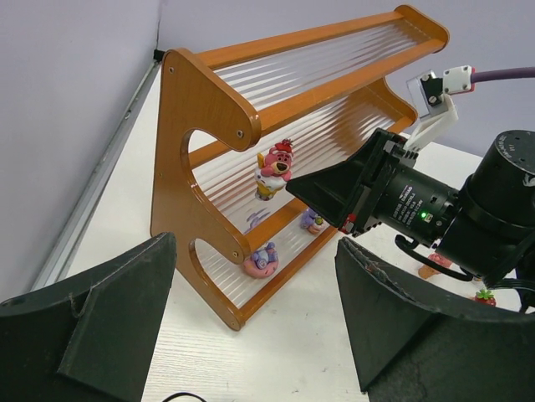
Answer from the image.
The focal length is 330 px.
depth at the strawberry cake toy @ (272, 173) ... 14 in.
